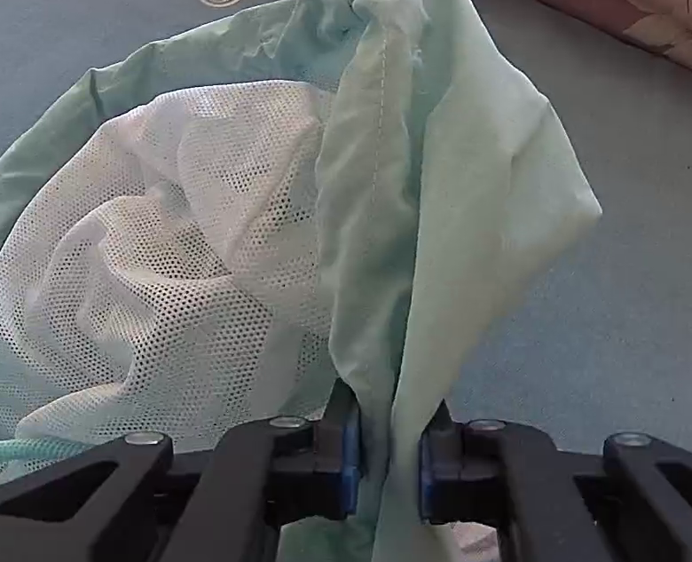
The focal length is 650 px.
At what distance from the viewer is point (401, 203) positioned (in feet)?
0.411

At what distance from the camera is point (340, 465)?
9.2cm

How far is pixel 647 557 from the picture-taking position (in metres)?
0.071

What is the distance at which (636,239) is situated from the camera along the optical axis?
0.376m

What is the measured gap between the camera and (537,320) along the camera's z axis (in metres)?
0.318

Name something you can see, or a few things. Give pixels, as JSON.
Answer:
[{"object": "hood", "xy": [412, 129]}, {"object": "green drawstring", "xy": [23, 449]}]

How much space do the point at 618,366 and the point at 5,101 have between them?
0.365m

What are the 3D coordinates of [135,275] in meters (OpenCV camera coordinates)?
(-0.045, -0.001, 0.137)

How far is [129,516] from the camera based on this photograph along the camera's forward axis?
75 mm

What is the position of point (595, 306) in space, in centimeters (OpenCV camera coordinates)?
(13.1, 1.5, 33.2)

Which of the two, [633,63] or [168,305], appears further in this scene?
[633,63]

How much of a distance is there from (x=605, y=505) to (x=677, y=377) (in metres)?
0.265

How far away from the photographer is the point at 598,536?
0.214 ft

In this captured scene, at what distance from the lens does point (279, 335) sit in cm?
13.6

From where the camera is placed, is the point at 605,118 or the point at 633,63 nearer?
the point at 605,118

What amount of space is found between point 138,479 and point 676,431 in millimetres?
285

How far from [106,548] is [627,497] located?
64 millimetres
